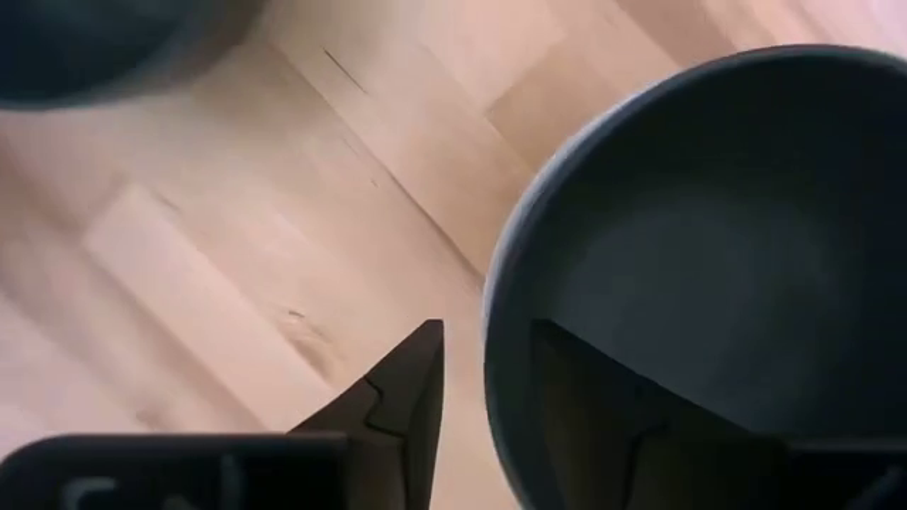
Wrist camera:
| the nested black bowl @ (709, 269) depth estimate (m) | 0.17 |
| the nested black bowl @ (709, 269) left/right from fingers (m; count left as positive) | -0.08 |
